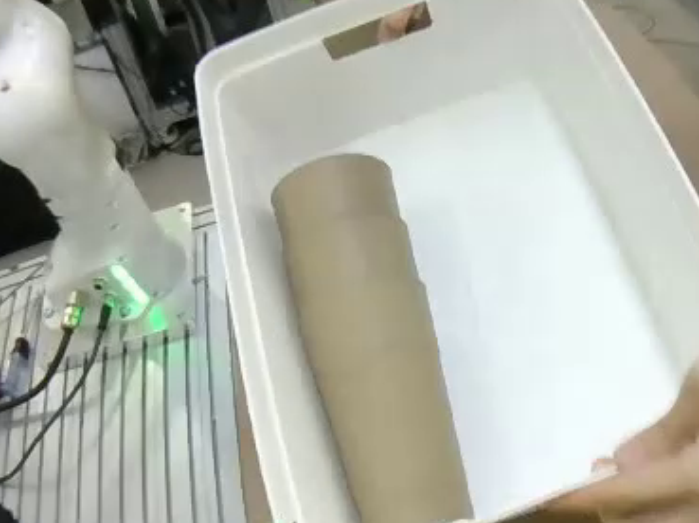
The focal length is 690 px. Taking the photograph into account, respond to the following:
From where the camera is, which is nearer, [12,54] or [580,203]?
[580,203]

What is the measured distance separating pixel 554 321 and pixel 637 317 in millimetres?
55

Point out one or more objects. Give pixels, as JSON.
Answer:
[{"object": "basket", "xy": [239, 175]}]

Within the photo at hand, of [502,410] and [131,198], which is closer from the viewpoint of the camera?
[502,410]

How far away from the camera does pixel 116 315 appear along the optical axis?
87.5 centimetres

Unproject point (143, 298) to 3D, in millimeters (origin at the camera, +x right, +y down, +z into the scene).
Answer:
(-275, 45, 875)

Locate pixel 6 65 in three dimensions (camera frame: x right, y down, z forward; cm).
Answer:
(-34.9, -20.2, 61.1)

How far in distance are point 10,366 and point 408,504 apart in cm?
74.6

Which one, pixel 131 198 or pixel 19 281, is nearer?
pixel 131 198

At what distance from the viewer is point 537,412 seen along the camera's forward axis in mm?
403

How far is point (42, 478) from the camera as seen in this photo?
0.76 m

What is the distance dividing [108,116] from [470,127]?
224.0cm

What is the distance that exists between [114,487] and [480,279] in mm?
519

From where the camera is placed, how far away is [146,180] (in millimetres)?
2339

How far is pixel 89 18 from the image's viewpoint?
6.995ft

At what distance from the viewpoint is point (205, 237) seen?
0.97m

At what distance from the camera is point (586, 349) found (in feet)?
1.35

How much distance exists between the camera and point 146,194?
2.29 metres
